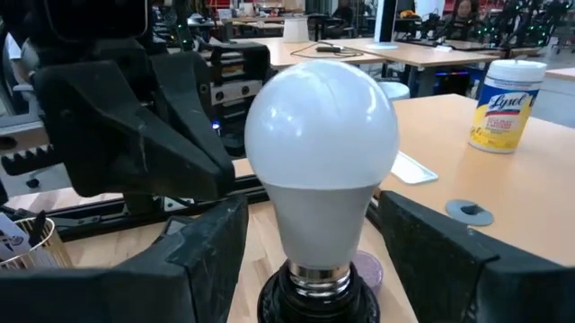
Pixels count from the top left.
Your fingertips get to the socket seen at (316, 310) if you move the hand 0.1 in right, 1.5 in down and 0.5 in back.
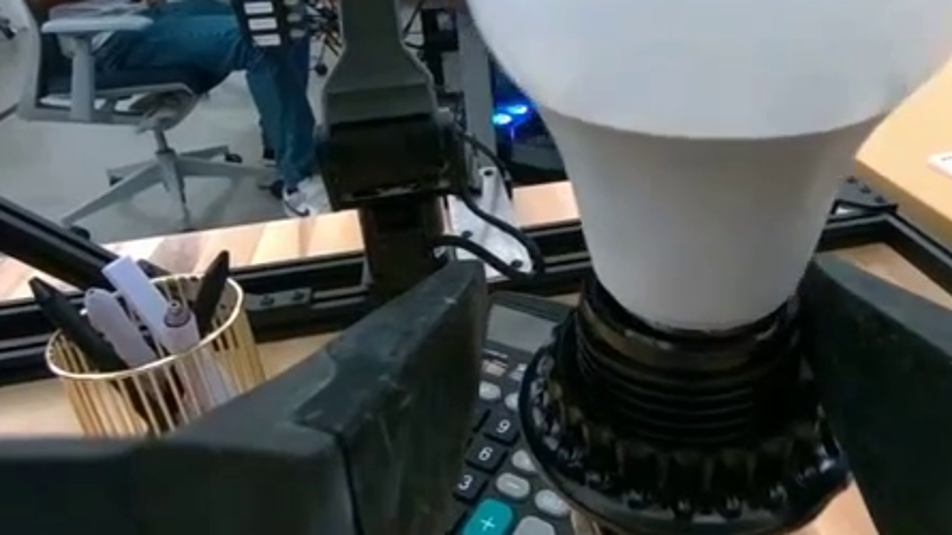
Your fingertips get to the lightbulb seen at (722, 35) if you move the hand 0.1 in right, 1.8 in up and 1.3 in back.
